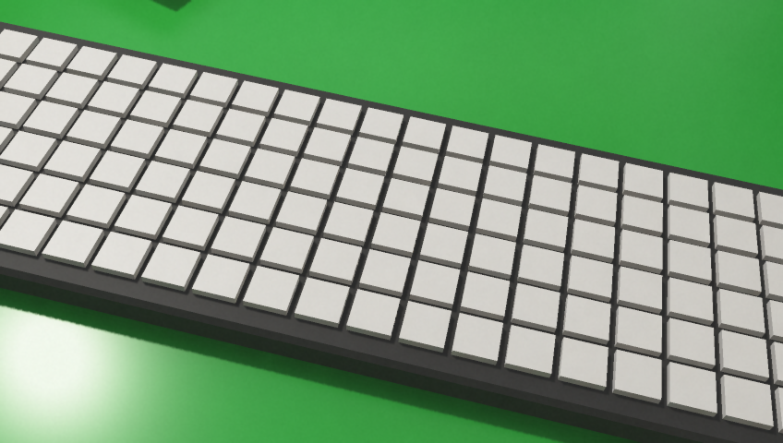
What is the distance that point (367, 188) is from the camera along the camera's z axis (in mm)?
326

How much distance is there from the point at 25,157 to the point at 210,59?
107 millimetres

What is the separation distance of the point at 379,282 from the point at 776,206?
0.568ft

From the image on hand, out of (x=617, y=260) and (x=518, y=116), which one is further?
(x=518, y=116)

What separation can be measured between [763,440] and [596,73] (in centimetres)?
20.5

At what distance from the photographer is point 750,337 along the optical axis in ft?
0.971

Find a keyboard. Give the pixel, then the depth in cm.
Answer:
[392, 243], 31.0 cm

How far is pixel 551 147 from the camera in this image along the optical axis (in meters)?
0.350

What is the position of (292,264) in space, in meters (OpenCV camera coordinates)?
(-0.037, 0.016, 0.300)

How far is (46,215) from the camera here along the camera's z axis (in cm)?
30.8

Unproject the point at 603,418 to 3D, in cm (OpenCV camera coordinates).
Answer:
(7.2, 6.7, 27.6)

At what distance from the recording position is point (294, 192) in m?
0.326

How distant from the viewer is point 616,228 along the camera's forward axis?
32.8 centimetres

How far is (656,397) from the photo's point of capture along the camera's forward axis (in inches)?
10.90

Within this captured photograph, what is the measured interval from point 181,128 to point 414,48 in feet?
0.435

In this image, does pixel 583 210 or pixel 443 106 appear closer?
pixel 583 210

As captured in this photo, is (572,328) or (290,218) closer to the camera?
(572,328)

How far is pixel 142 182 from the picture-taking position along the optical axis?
319 millimetres
